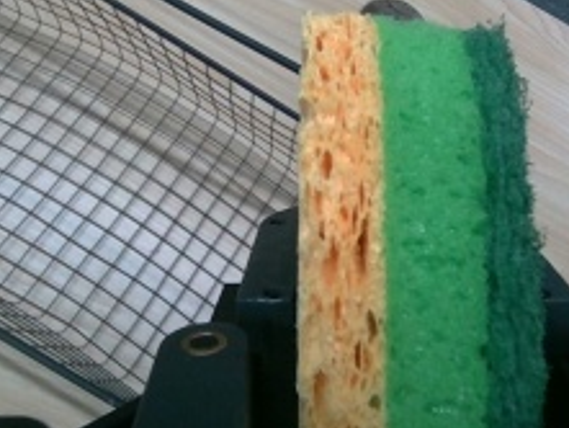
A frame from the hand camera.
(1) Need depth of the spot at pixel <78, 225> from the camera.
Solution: About 308 mm.
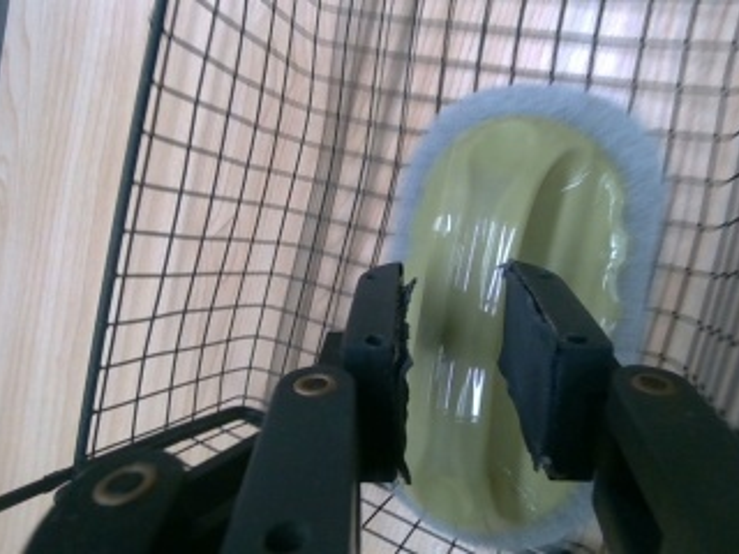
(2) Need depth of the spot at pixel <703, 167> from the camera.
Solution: About 139 mm.
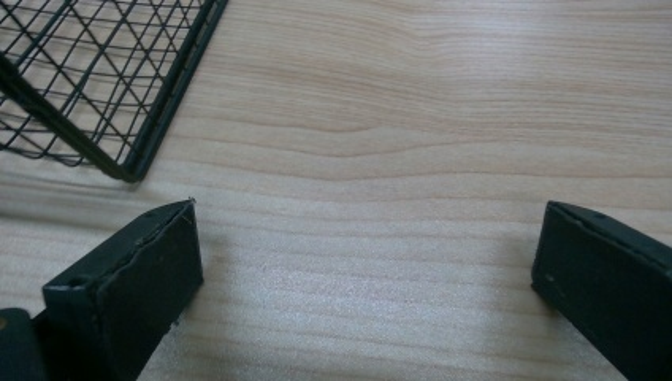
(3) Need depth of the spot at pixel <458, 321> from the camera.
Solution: About 90 mm.
